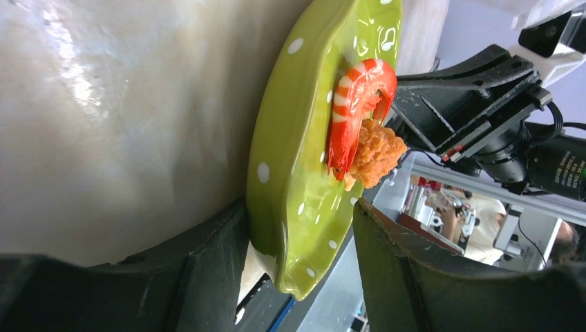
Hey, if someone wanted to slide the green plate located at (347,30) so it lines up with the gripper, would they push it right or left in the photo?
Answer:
Left.
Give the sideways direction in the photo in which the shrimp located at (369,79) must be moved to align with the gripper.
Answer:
Left.
